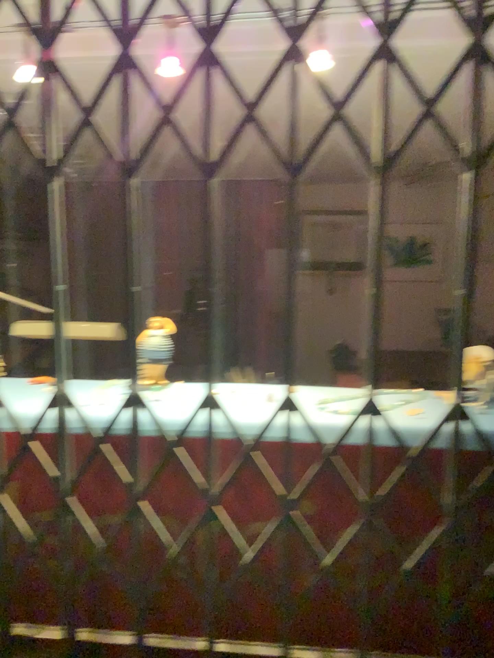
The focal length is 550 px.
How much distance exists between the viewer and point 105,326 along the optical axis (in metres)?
4.40

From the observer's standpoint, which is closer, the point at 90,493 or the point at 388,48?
the point at 90,493

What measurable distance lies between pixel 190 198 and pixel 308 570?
354 cm

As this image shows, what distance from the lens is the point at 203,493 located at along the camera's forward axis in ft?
3.71

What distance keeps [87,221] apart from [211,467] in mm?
3472

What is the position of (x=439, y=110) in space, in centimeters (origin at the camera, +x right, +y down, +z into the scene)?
(85, -93, 241)

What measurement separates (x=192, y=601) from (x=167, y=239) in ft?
11.2

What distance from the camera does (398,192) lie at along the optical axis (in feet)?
14.9

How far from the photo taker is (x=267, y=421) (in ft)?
3.72

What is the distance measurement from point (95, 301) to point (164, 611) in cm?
344

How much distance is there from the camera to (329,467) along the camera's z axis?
1086 millimetres

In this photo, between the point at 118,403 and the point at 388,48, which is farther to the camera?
the point at 388,48

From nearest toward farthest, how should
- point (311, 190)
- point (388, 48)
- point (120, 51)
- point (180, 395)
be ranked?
point (120, 51) < point (180, 395) < point (388, 48) < point (311, 190)

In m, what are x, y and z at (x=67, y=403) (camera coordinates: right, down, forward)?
(-0.39, 0.18, 1.18)

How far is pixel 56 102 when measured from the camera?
219 centimetres

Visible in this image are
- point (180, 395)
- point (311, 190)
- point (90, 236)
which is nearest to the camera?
point (180, 395)

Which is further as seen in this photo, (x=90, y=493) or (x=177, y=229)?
(x=177, y=229)

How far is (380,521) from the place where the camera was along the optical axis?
1074mm

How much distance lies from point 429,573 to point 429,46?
146 cm

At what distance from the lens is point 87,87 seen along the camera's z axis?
1.78 m

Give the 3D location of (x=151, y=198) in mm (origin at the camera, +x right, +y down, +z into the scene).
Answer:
(-738, -972, 4305)

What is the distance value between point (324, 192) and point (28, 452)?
12.7 ft

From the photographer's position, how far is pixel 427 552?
109 cm
